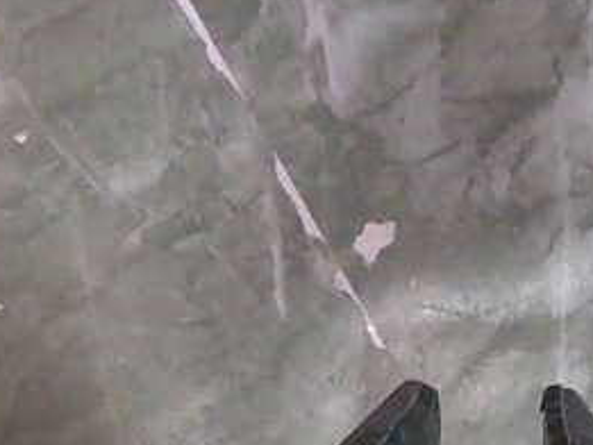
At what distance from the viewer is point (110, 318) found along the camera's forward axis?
193mm

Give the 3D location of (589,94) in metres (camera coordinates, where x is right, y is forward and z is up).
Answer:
(0.053, 0.173, 0.023)

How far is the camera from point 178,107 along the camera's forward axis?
0.180 meters

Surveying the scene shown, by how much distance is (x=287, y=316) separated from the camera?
19.0cm

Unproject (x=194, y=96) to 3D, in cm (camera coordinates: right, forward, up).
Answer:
(-1.6, 17.9, 2.1)

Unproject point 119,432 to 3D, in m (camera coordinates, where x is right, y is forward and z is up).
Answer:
(-0.033, 0.200, -0.041)

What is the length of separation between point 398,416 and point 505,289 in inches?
2.63

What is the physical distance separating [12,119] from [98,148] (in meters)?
0.015

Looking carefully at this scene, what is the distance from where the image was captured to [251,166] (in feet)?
0.598

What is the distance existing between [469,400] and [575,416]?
7.5 centimetres

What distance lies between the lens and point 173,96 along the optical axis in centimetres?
18.0

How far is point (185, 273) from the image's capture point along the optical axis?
0.189 m

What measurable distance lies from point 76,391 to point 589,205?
10.3 cm

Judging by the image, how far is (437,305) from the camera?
7.35 inches

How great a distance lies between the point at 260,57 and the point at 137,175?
0.100 ft

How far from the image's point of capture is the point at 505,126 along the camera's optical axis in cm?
17.6

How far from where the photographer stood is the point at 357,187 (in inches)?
7.15
